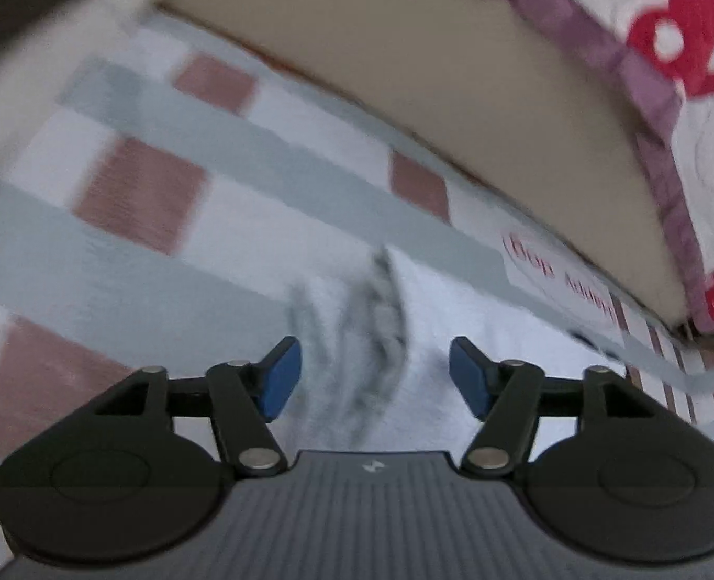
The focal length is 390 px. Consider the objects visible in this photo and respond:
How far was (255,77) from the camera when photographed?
267 mm

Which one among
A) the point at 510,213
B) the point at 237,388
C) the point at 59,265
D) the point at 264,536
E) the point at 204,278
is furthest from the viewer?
the point at 510,213

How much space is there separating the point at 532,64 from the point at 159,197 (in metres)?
0.364

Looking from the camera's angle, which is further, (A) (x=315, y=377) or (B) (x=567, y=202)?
(B) (x=567, y=202)

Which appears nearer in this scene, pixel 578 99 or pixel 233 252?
pixel 233 252

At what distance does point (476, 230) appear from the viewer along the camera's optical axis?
0.339 metres

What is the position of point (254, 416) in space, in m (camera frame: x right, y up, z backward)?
(-0.021, -0.026, -0.075)

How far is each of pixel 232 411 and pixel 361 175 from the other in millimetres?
233

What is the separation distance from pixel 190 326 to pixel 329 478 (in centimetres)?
12.5

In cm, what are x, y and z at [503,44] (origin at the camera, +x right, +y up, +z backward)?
(14.3, 24.0, -30.7)

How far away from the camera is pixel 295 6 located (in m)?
0.292

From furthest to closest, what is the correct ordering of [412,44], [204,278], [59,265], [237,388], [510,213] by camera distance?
[510,213]
[412,44]
[204,278]
[59,265]
[237,388]

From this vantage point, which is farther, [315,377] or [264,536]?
[315,377]

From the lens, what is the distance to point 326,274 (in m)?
0.218

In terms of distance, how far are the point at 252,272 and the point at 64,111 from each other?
15.4cm

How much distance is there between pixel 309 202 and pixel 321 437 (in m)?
0.141

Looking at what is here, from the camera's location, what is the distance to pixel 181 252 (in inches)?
6.83

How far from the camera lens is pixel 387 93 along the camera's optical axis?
0.369 meters

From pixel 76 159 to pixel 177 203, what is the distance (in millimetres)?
64

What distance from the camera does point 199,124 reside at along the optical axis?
0.214 meters

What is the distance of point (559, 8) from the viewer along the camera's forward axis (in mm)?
257

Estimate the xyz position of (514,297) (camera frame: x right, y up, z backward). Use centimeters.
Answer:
(13.7, -0.8, -32.1)

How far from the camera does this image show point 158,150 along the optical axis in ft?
0.619
